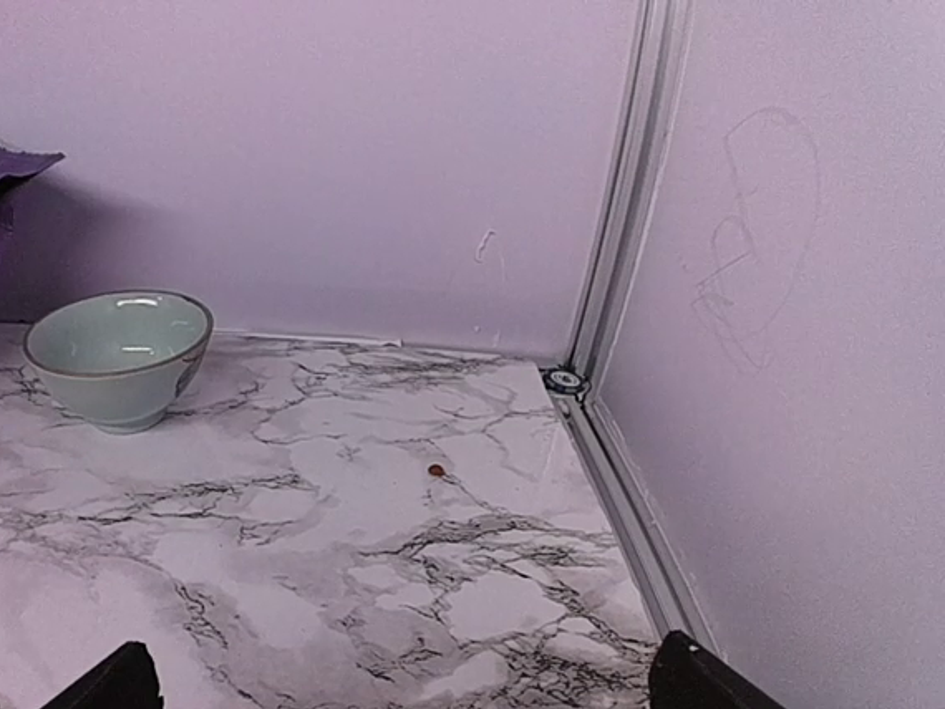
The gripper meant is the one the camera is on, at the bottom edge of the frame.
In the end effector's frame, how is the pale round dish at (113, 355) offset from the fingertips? 19.2 cm left; 4.3 cm down; 26.5 cm forward
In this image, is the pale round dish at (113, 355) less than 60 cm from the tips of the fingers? yes
